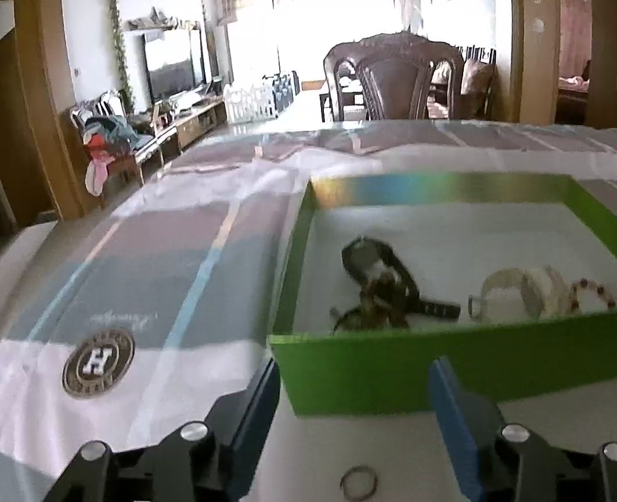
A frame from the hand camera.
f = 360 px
Determine the distance from the spot at (256, 167) to the wooden chair at (393, 78). Round it.
Answer: 0.7 meters
Determine the distance from the spot at (482, 240) to the spot at (323, 22). Round it.
Answer: 5.9 meters
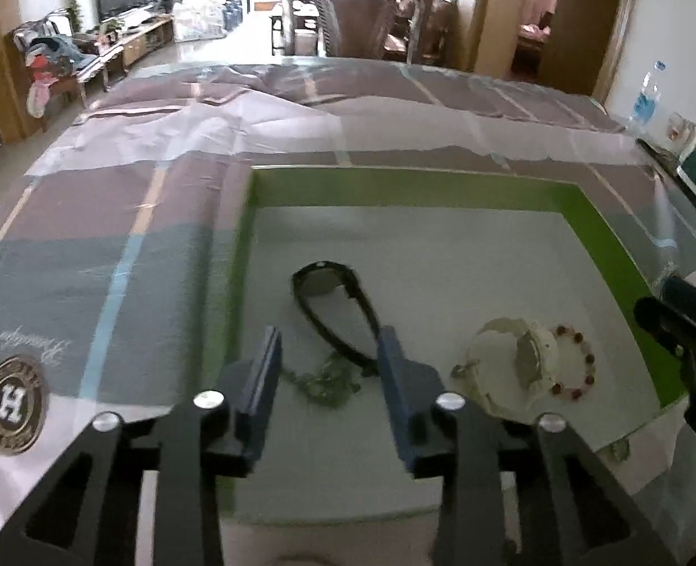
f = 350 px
Determine the distance from the green-walled tray at (604, 234) to the black watch at (336, 305). Round it.
Answer: 0.2 meters
Determine the distance from the cream watch at (519, 364) to the checked tablecloth at (62, 223). Round it.
Answer: 0.4 meters
